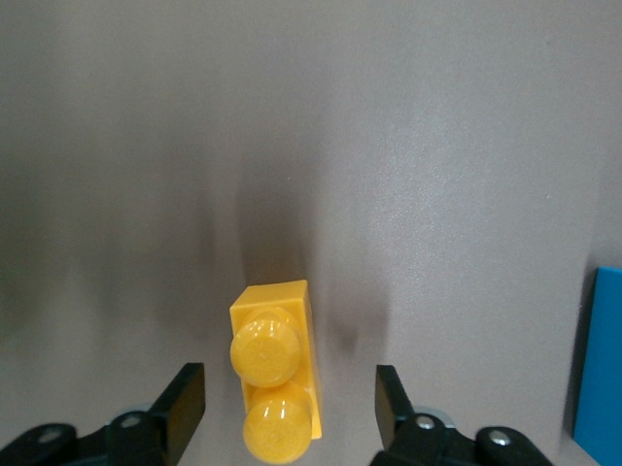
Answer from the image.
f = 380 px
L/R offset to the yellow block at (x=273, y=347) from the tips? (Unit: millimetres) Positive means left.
4

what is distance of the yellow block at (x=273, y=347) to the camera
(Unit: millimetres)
135

